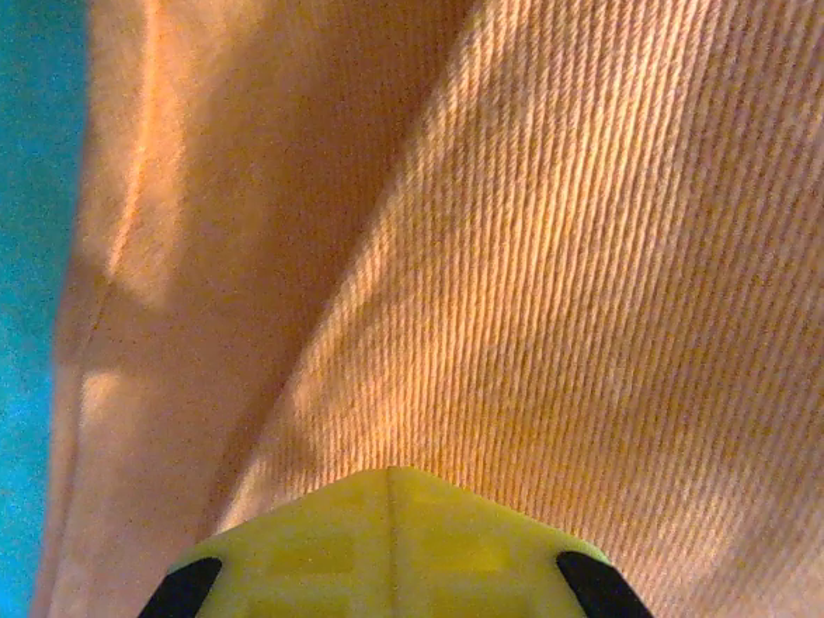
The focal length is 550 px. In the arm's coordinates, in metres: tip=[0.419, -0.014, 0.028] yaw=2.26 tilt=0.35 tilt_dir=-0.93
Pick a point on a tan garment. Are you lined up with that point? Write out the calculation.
Tan garment: at (466, 214)
Going straight down, the gripper lands at: (409, 451)
Error right in the image ≈ 0.010 m
Error up in the image ≈ 0.048 m
Image right, in the arm's axes = (cos(yaw), sin(yaw)) = (cos(2.26), sin(2.26)) = (-0.636, 0.772)
Image up, in the arm's axes = (-sin(yaw), cos(yaw)) = (-0.772, -0.636)
Move = error right × image right + error up × image up = 0.010 × (-0.636, 0.772) + 0.048 × (-0.772, -0.636) = (-0.043, -0.023) m
New position = tip + move = (0.419, -0.014) + (-0.043, -0.023) = (0.376, -0.037) m
Distance to move = √((-0.043)² + (-0.023)²) = 0.049 m
Lined up (within 0.02 m)? 0.049 ≥ 0.02, so no
